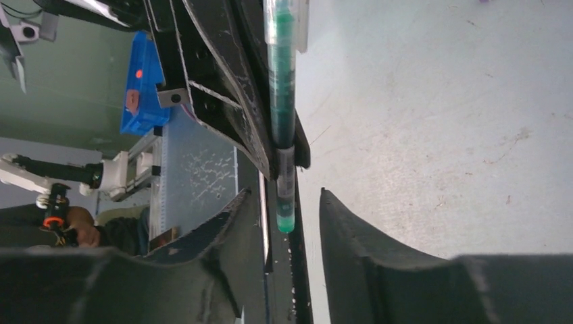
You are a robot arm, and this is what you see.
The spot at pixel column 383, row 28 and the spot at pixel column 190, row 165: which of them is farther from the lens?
the spot at pixel column 190, row 165
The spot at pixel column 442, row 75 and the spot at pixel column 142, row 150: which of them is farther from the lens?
the spot at pixel column 142, row 150
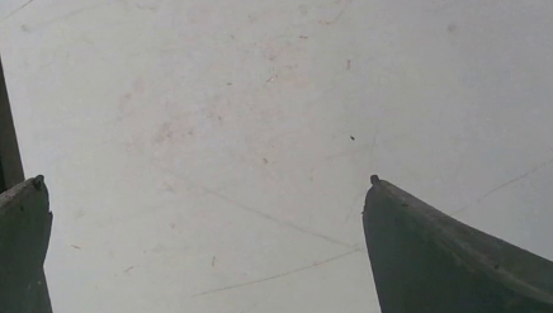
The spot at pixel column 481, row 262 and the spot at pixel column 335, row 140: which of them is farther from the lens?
the spot at pixel column 335, row 140
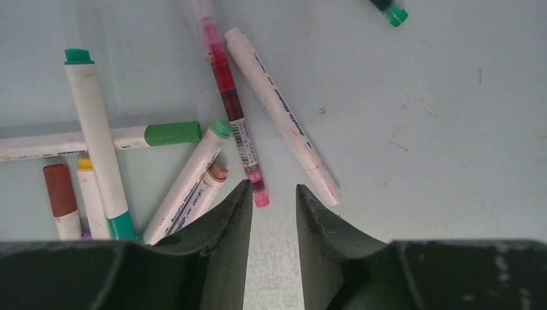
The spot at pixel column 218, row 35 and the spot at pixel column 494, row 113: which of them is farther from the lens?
the spot at pixel column 494, row 113
